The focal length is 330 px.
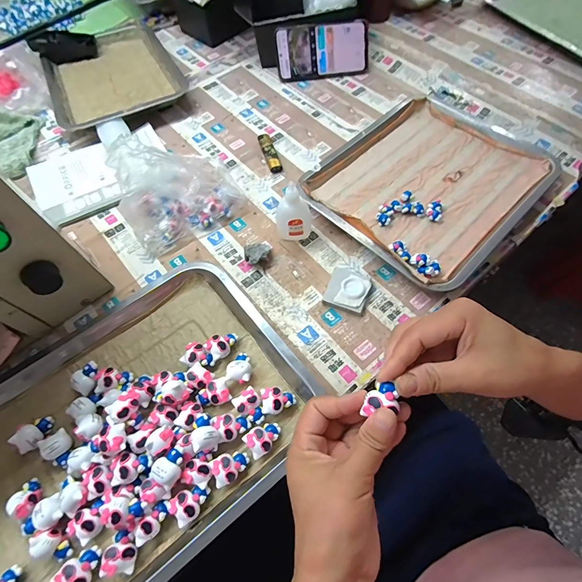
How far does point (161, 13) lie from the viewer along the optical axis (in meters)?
0.736

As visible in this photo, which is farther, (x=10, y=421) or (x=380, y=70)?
(x=380, y=70)

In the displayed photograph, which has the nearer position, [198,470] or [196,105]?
[198,470]

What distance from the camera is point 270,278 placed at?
429 mm

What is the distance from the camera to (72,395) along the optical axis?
0.367 metres

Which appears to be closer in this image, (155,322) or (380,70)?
(155,322)

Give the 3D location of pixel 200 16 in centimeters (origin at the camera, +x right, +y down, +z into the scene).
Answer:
(-16.5, -50.2, 64.5)

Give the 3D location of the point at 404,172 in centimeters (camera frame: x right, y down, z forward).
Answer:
(17.1, -17.6, 50.1)

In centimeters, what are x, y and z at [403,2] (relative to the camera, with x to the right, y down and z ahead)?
(21.1, -53.4, 63.5)

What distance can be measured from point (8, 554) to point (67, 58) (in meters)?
0.777

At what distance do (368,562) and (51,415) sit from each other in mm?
336

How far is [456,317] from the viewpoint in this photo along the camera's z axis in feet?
0.776

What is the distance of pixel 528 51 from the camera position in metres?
0.580

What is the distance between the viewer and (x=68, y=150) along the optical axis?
1.837 ft

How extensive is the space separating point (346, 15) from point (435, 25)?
0.195 metres

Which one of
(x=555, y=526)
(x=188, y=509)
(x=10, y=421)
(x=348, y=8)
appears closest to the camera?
(x=188, y=509)

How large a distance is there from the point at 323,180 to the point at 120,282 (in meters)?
0.308

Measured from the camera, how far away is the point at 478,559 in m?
0.312

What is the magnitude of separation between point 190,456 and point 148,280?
227 millimetres

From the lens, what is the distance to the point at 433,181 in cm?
49.5

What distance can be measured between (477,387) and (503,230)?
287mm

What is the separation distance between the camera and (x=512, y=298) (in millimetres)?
1102

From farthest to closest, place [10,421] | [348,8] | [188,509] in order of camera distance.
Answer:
[348,8] > [10,421] > [188,509]
